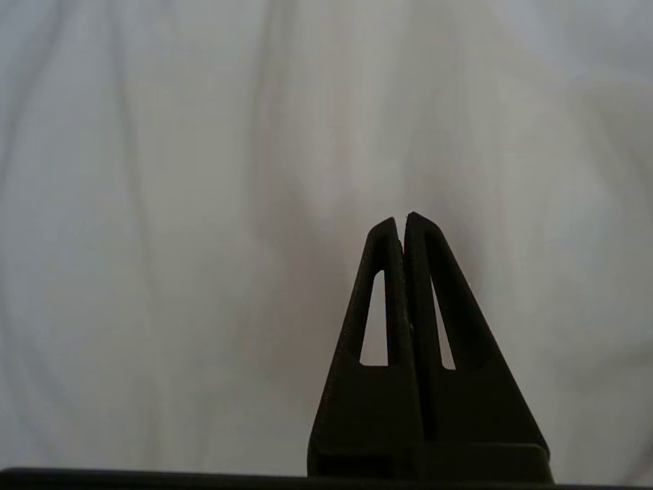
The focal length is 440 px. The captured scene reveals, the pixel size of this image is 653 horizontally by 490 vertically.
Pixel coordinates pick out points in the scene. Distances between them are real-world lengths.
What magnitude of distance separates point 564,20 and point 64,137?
0.719 ft

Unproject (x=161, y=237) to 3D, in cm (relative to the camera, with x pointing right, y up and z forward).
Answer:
(-6.5, 0.3, 18.2)

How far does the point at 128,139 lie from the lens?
19.4 cm

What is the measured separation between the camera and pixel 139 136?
7.59 inches

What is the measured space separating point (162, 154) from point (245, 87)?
0.144 feet

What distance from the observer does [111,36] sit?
213 millimetres

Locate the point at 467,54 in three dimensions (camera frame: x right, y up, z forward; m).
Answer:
(0.057, 0.077, 0.175)

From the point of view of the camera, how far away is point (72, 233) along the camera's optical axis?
0.624 feet

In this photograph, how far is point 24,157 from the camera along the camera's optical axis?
206mm

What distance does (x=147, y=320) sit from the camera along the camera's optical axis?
6.96 inches

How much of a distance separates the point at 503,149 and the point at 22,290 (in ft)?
0.65

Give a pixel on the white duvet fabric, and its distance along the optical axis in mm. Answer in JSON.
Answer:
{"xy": [130, 204], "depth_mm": 187}

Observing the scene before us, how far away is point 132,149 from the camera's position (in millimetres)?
192

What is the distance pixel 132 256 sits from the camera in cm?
18.3

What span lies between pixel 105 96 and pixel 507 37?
0.17m
